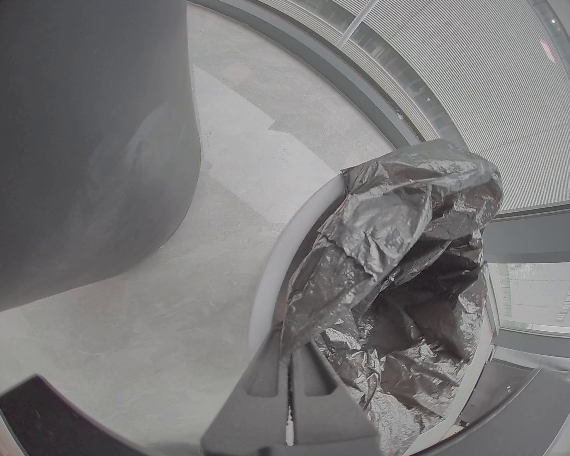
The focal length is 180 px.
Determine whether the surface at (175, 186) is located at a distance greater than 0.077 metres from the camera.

Yes

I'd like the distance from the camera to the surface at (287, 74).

0.369 metres from the camera.

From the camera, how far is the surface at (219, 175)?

It's 0.303 metres away.

